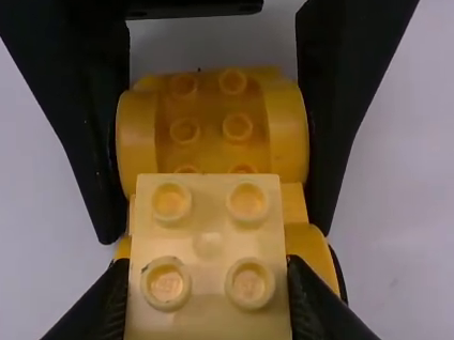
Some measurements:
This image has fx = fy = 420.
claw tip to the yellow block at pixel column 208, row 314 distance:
1.6 centimetres
